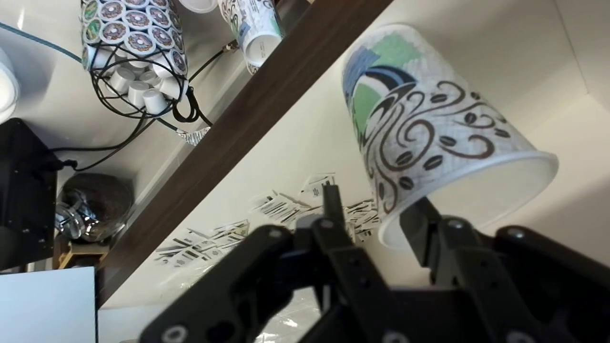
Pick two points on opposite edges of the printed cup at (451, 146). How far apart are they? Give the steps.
Physical span ≈ 12.1 cm
Edges: (414, 29), (476, 224)
Span in the image = √((476 − 414)² + (224 − 29)²) = 205 px
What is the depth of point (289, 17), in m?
0.78
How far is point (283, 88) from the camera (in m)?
0.25
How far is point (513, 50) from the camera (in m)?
0.27
